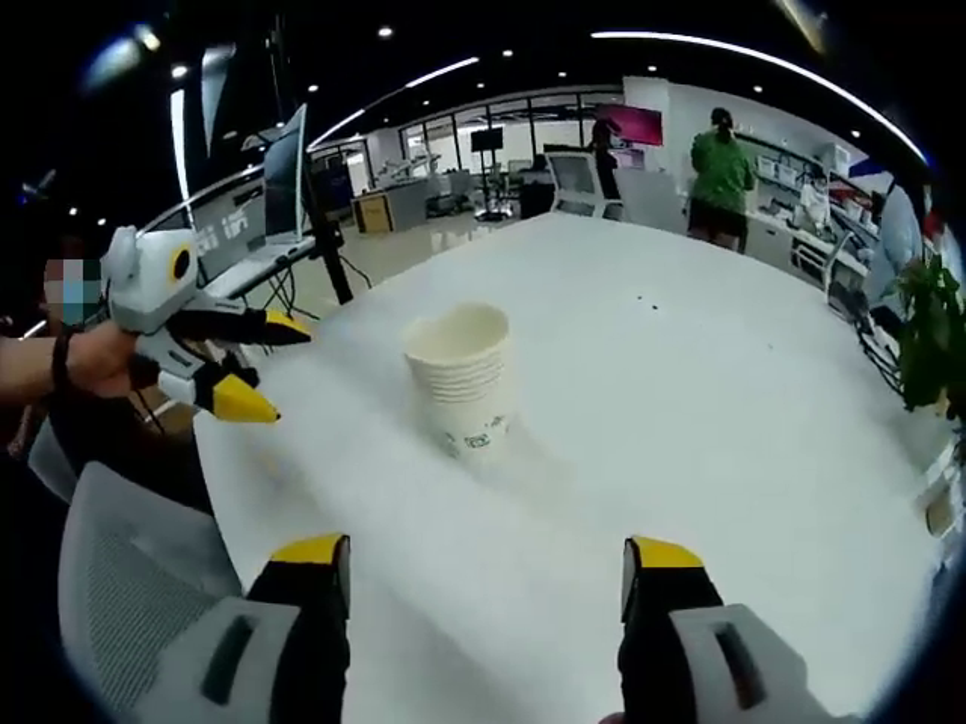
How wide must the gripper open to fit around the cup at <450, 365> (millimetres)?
~64 mm
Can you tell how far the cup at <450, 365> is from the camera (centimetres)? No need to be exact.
~18 cm
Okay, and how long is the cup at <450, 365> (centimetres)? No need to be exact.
~12 cm
